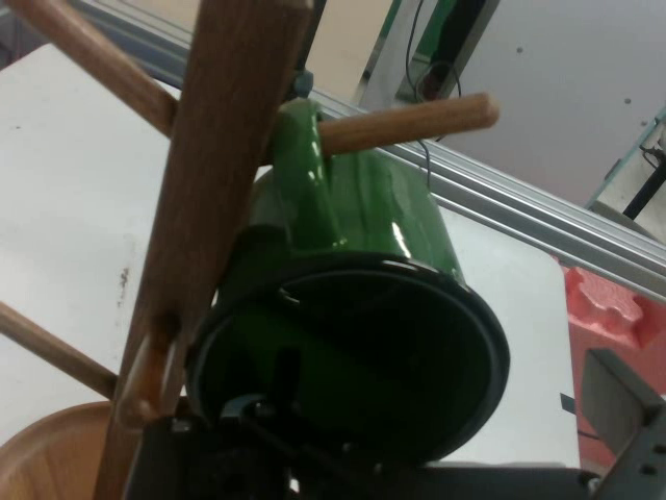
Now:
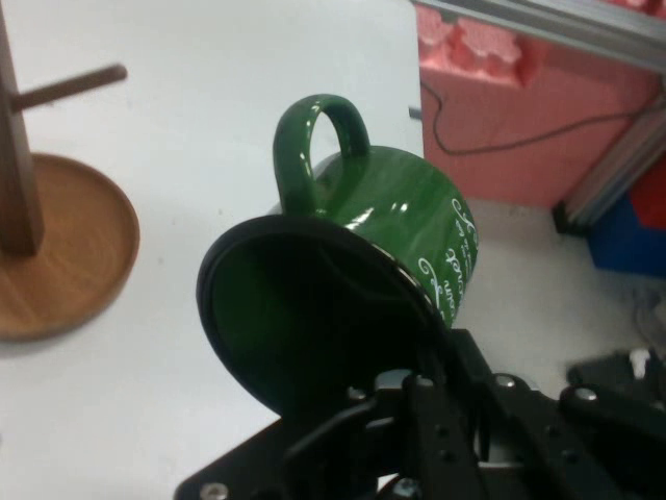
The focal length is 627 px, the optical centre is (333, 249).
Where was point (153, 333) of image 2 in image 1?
out of view
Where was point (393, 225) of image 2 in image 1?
out of view
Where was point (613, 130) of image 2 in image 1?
out of view
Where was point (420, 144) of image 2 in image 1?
[577, 447]
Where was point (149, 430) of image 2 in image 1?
out of view
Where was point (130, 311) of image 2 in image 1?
out of view
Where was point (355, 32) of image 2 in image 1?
[500, 290]
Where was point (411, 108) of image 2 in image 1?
[564, 396]
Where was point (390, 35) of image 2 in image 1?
[537, 300]
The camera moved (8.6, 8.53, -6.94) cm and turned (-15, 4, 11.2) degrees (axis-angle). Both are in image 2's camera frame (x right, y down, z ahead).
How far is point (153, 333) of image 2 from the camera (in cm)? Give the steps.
Match in image 1: out of view, so can't triangulate
Estimated depth ≈ 41.8 cm
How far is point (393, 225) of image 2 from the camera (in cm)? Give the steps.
Match in image 1: out of view, so can't triangulate
Estimated depth ≈ 17.3 cm
